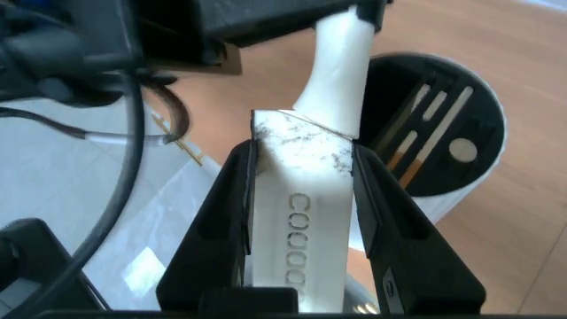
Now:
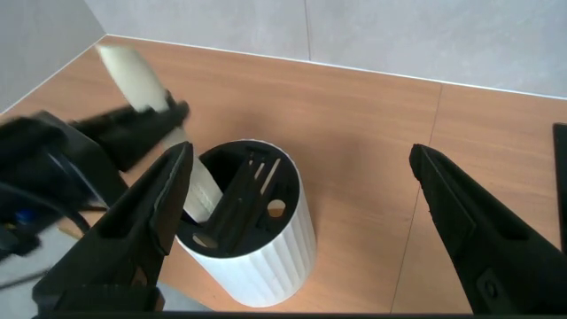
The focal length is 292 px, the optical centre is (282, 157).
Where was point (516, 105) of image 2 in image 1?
out of view
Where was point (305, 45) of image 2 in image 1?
out of view
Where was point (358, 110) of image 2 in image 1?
[516, 56]
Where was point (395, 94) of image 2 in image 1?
out of view
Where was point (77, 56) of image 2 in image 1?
out of view
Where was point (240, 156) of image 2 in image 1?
[414, 74]
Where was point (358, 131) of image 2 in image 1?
[511, 83]
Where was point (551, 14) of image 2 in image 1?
out of view
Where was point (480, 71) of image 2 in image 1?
out of view
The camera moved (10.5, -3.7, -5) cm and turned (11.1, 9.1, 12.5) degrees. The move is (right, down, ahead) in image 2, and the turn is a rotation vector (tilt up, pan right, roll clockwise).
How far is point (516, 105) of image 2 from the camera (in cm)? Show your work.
In image 1: out of view, so can't triangulate
Estimated depth ≈ 54.4 cm
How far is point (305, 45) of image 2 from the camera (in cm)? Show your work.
In image 1: out of view, so can't triangulate
Estimated depth ≈ 66.6 cm
